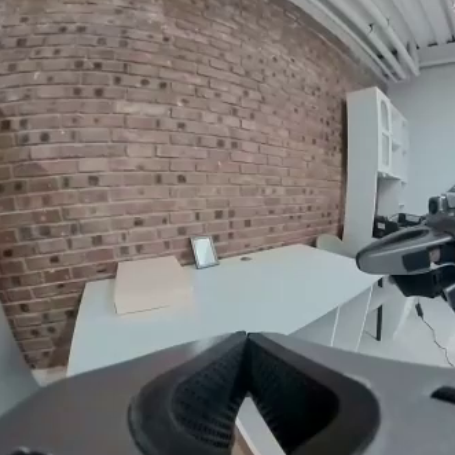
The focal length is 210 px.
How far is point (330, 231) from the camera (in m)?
1.600
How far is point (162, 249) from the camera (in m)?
0.873
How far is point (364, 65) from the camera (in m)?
1.639
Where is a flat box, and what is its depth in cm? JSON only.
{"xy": [149, 287], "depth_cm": 57.9}
